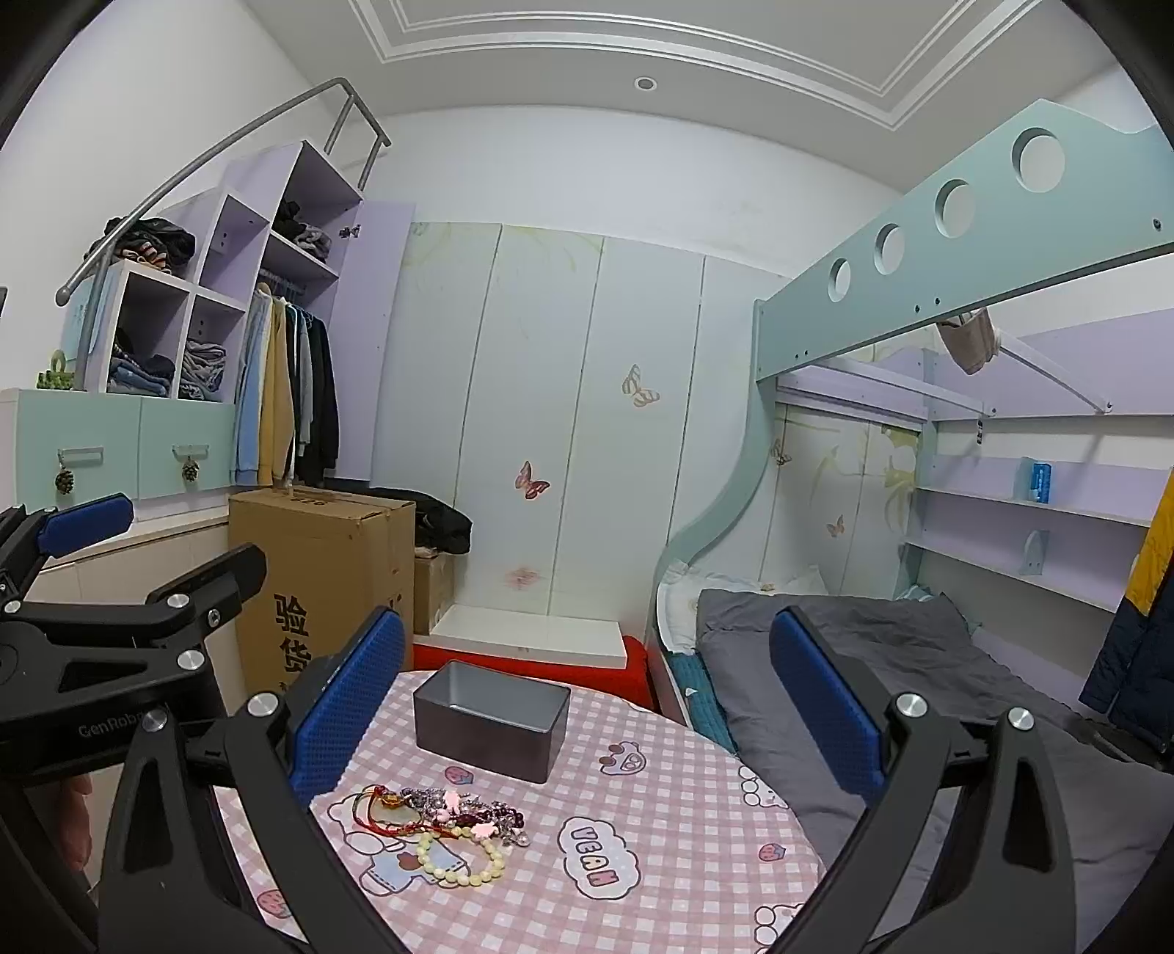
[request] With columns numbered from the right edge, is the column shift that would bring the tall cardboard box @ (340, 555) to the centre negative or positive?
[reply] negative
[request] If the robot turned its wrist camera as little as possible so that the tall cardboard box @ (340, 555) just slipped out of view, would it turn left or right?
[reply] right
